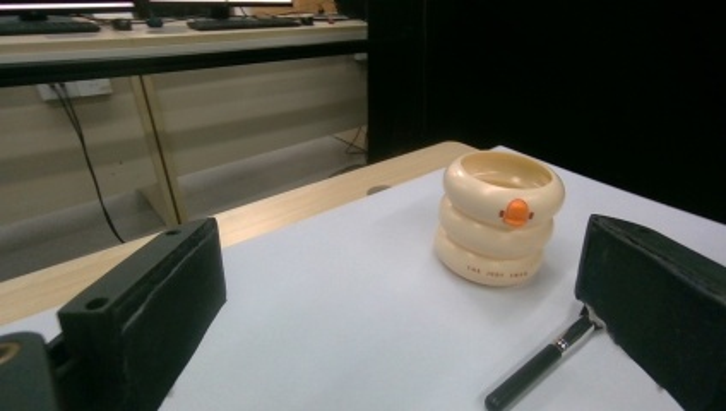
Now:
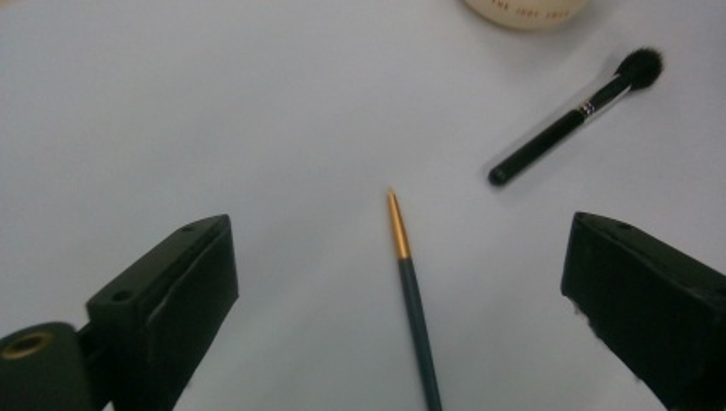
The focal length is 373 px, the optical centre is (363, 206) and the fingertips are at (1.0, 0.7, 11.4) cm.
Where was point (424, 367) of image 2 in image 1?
out of view
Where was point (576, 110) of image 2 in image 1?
[552, 344]
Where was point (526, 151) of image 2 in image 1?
[514, 379]
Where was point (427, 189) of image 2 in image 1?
out of view
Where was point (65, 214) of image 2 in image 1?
out of view
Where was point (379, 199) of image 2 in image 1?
out of view
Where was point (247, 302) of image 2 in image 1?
out of view
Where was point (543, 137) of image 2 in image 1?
[527, 368]
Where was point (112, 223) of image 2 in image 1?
out of view
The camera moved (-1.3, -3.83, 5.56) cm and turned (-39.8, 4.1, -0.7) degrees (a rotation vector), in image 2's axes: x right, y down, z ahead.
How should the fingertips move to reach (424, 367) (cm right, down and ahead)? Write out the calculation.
In image 1: out of view, so can't triangulate
Depth ≈ 17.7 cm
Right of the camera = (x − centre x) × depth ÷ focal length = (424 − 363) × 17.7 ÷ 373 = 2.9 cm
Down from the camera = (y − centre y) × depth ÷ focal length = (367 − 206) × 17.7 ÷ 373 = 7.6 cm
Offset = (right, down, depth) − fingertips = (2.9, 7.6, 17.7) − (1.0, 0.7, 11.4) = (1.9, 6.9, 6.3) cm
Between the fingers? no
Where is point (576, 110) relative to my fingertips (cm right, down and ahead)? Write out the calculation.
In image 1: (552, 344)
Lens distortion: small
Without the rotation = (552, 344) rotated by (39.8, -4.1, 0.7) degrees = (518, 76)
Disparity in x = 518 − 576 = -58 px
Pixels from centre = 518 − 363 = 155 px
Depth = (focal length × move right − pixels from centre × move ahead) ÷ disparity = (373 × (-1.3) − 155 × 5.56) ÷ (-58) = (-484.9 − 861.8) ÷ (-58) = -1346.7 ÷ (-58) = 23.2 cm
Right of the camera = (x − centre x) × depth ÷ focal length = (576 − 363) × 23.2 ÷ 373 = 13.2 cm
Down from the camera = (y − centre y) × depth ÷ focal length = (110 − 206) × 23.2 ÷ 373 = -6.0 cm
Offset = (right, down, depth) − fingertips = (13.2, -6.0, 23.2) − (1.0, 0.7, 11.4) = (12.2, -6.7, 11.8) cm
Between the fingers? no
